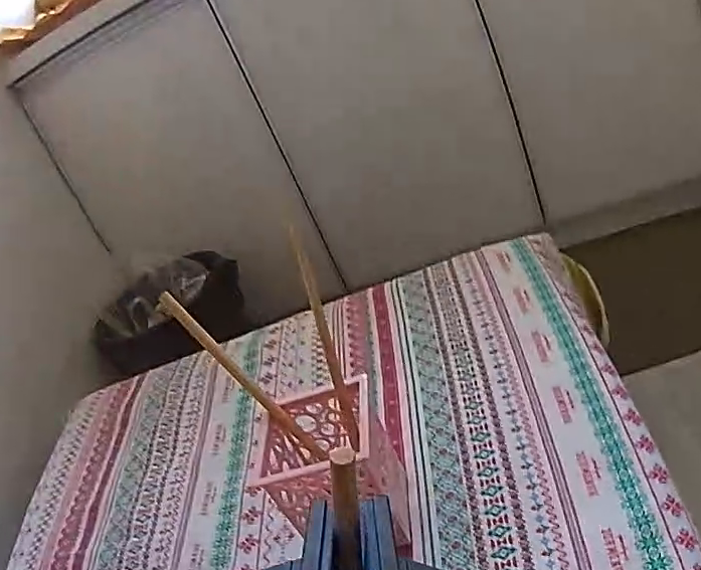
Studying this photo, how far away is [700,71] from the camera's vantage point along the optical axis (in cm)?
95.9

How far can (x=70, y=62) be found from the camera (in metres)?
0.968

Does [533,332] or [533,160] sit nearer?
[533,332]

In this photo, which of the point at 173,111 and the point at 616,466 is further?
the point at 173,111

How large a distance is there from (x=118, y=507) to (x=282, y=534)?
0.640 feet

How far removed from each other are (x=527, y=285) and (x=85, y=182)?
85.2 centimetres

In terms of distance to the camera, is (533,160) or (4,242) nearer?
(4,242)

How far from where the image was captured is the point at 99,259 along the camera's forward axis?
1.118m

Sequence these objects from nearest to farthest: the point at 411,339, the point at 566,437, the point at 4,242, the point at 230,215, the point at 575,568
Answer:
the point at 575,568, the point at 566,437, the point at 411,339, the point at 4,242, the point at 230,215

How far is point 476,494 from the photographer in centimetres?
41.3

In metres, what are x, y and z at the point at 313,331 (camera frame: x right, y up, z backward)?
(-0.040, -0.049, -0.660)

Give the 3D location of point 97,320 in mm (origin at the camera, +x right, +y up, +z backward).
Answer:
(-453, -54, -1047)

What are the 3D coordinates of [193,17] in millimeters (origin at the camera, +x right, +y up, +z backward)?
(-256, 451, -943)

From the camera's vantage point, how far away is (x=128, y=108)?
3.330 feet

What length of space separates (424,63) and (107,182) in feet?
1.981

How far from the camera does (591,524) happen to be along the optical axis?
0.353 m

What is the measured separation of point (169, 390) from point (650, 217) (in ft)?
3.117

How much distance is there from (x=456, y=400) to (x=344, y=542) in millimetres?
405

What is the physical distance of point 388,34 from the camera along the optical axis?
0.962 m

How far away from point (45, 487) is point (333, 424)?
39.8 cm

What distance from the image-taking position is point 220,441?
568mm

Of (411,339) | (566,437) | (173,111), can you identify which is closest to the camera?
(566,437)

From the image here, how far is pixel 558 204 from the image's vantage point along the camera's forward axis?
1.115 metres
